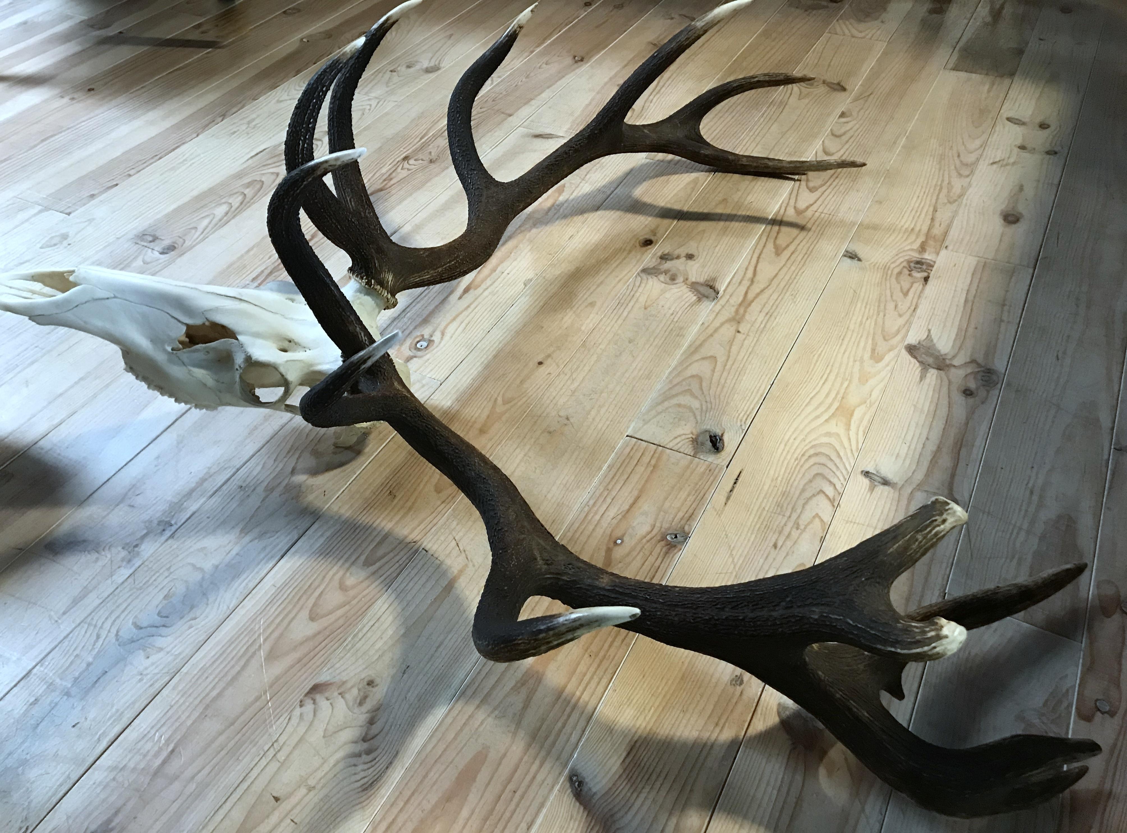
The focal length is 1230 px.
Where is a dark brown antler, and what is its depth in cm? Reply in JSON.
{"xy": [732, 624], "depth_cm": 104.9}
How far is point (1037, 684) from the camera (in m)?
1.183
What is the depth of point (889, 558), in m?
1.019
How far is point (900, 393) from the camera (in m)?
1.474
